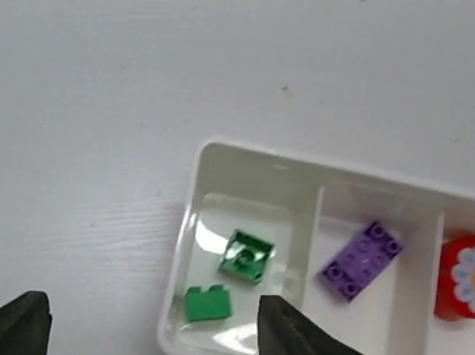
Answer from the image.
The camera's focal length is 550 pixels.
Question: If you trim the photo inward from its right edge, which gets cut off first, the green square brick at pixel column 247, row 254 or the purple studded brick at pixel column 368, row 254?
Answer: The purple studded brick

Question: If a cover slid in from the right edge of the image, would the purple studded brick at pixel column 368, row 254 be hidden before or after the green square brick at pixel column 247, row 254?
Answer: Before

